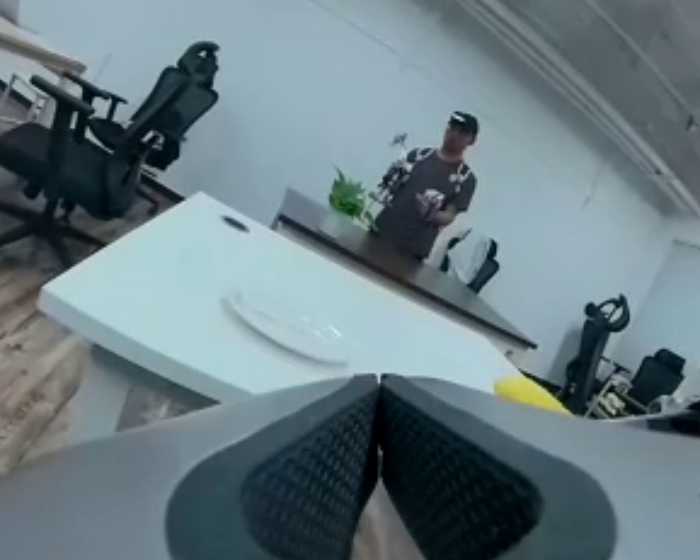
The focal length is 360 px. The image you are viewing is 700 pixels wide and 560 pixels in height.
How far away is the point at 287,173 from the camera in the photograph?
9.703ft

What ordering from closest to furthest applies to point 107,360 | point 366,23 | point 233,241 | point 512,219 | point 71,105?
point 107,360 → point 233,241 → point 71,105 → point 366,23 → point 512,219

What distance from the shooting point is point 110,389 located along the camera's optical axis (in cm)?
34.1

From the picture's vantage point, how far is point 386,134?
2934 mm

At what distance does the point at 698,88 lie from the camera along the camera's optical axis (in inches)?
98.40

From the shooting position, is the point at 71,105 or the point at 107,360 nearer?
the point at 107,360

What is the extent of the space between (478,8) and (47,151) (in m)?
3.01

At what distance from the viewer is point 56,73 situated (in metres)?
1.46

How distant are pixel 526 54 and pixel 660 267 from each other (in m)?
3.02

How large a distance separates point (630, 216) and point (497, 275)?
73.45 inches

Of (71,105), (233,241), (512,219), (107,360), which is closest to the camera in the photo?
(107,360)

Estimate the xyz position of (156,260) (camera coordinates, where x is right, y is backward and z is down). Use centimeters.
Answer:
(-24.4, -44.0, -1.7)

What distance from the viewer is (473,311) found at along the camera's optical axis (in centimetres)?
144.1

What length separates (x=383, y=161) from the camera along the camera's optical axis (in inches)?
118.35

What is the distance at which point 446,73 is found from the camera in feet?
9.23

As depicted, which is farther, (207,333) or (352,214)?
(352,214)

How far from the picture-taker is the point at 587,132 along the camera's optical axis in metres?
3.13

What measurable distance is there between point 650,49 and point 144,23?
4839 mm

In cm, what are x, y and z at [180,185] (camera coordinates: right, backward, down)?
(-144.8, -288.8, -74.9)

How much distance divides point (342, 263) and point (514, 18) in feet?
8.26

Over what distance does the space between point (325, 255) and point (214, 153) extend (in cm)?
215.4

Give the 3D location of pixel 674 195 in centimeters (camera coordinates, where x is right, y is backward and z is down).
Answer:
(356.6, -310.4, -74.6)

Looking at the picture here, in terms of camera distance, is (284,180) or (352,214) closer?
(352,214)
